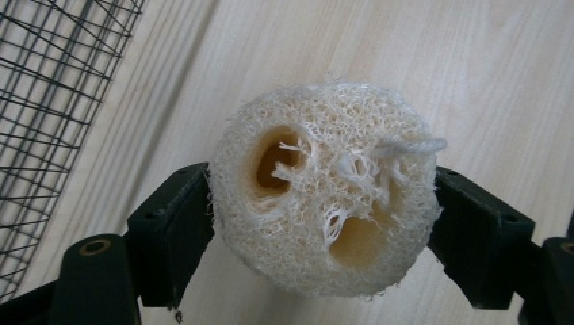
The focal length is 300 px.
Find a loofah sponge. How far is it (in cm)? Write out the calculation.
Position in the image: (328, 210)
Endpoints: (210, 181), (433, 195)
Size in the image = sqrt((433 - 210)^2 + (195 - 181)^2) = 223 px
Physical size ≈ 5.5 cm
Depth = focal length * physical size / size in the image = 300 * 5.5 / 223 = 7.4 cm
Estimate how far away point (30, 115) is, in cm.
15.6
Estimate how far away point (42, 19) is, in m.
0.16
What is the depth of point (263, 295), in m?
0.15
